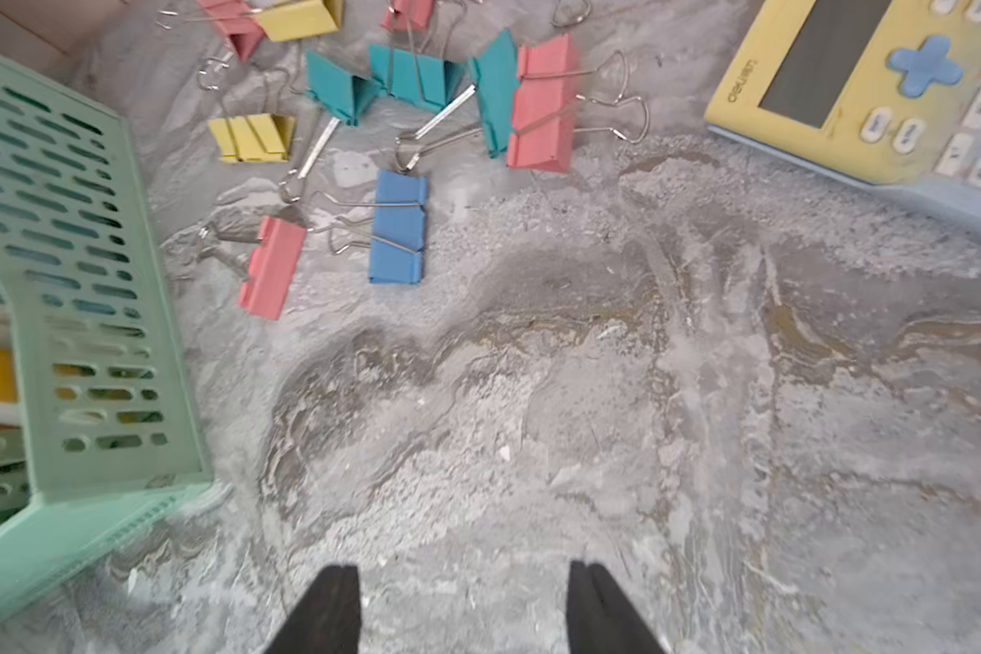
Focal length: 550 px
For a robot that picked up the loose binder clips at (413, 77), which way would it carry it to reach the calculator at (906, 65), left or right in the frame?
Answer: Right
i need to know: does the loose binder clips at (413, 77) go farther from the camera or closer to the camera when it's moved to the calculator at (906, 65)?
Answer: Closer
